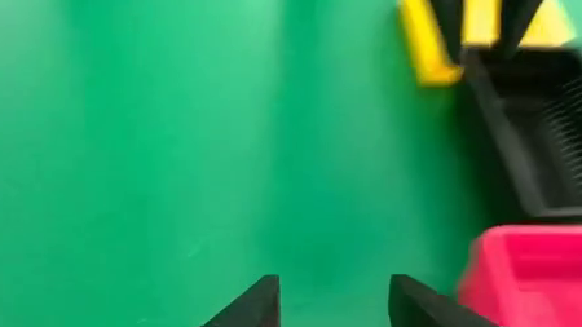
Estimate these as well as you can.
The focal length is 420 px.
If the gripper moves 43 centimetres forward, will its fingertips overshoot the skewed black basket seen at (581, 176)? (yes/no)
Answer: Yes.
left or right: which way must the skewed black basket seen at (581, 176) be moved to line up with the gripper?
Answer: left
